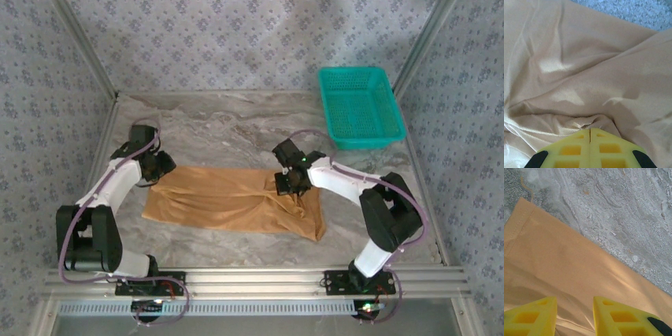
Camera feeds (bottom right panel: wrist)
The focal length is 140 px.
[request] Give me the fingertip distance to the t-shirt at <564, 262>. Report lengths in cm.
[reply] Looks like 8.5 cm.
